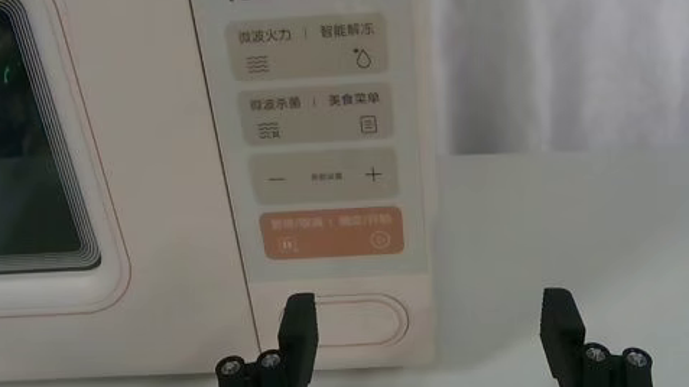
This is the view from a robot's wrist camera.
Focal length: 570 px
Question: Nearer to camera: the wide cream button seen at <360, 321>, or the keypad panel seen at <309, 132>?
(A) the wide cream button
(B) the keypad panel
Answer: (B) the keypad panel

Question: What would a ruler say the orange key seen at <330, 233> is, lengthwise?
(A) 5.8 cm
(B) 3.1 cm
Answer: (A) 5.8 cm

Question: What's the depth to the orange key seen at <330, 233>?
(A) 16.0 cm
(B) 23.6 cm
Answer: (B) 23.6 cm

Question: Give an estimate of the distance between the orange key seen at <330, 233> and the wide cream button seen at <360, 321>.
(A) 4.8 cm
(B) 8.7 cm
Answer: (A) 4.8 cm

